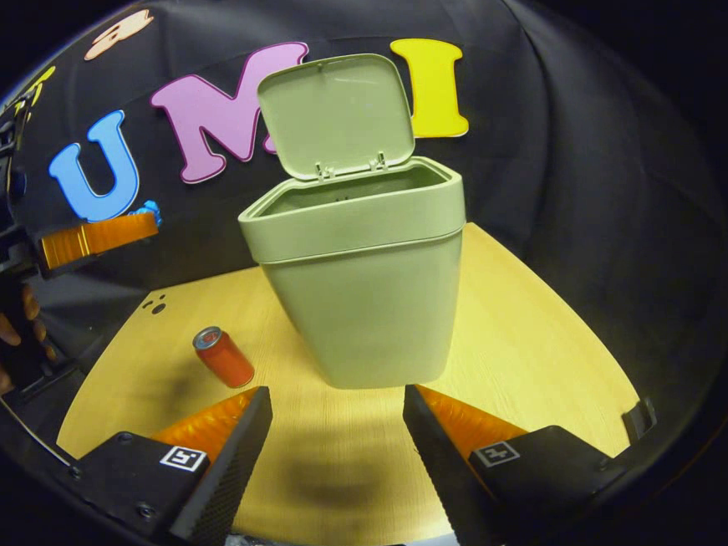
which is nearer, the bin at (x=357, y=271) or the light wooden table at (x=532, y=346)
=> bin
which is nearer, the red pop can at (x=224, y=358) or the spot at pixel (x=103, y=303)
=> red pop can at (x=224, y=358)
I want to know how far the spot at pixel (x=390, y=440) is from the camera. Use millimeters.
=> 269
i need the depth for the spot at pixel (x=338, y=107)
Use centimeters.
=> 28.9
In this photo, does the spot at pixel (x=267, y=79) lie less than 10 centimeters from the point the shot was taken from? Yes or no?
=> no
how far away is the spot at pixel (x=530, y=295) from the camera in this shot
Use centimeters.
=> 43.2
